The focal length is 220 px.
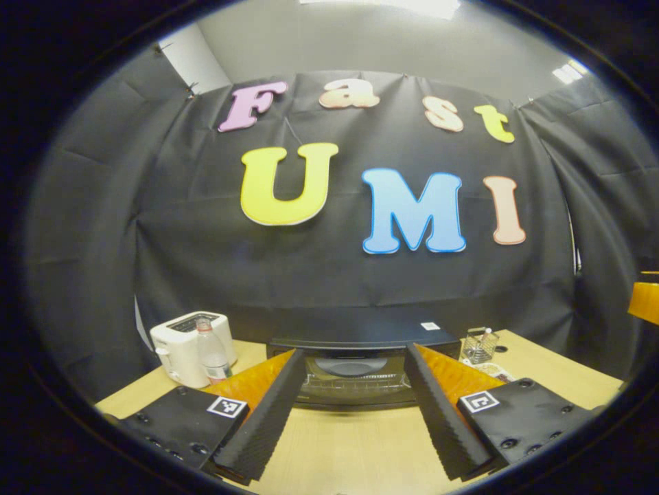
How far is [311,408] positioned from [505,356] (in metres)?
0.55

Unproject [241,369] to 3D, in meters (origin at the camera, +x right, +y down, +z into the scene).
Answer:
(-0.258, 0.388, 0.500)

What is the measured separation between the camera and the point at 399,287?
2.292ft

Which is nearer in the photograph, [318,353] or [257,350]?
[318,353]

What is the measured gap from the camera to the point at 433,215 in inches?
28.26

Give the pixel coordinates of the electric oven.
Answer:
(357, 371)

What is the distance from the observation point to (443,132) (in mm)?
771

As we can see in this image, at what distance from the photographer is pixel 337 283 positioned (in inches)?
28.27

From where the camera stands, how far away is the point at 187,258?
2.401 ft

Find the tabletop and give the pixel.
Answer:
(347, 450)

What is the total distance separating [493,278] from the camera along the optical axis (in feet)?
2.17

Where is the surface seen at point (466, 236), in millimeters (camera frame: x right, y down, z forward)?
(503, -50, 698)

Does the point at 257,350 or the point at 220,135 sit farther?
the point at 220,135

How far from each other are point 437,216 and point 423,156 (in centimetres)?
29.2

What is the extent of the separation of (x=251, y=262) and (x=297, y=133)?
0.62m

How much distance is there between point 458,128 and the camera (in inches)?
30.39

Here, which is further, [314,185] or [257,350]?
[314,185]

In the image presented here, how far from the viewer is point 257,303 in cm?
72.7

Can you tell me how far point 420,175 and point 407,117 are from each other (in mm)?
370
